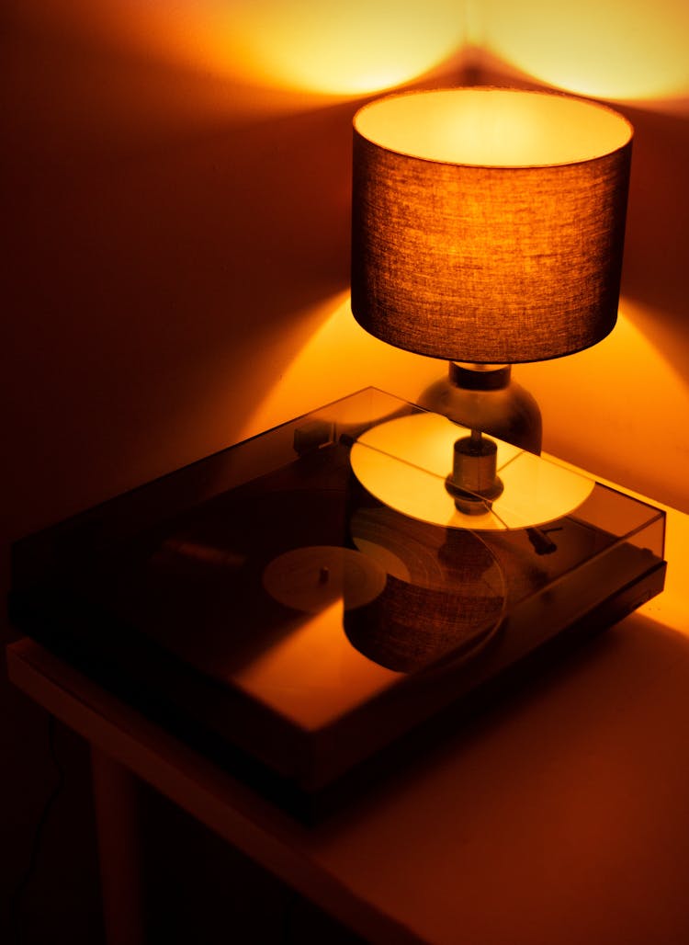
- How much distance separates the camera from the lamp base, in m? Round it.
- 1.7 metres
